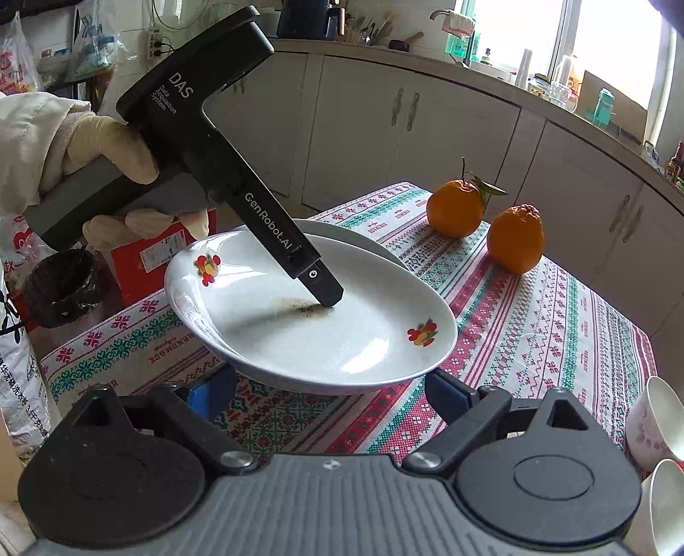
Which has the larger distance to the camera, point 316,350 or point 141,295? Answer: Point 141,295
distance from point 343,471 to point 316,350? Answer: ~12.4 cm
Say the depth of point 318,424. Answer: ~19.1 cm
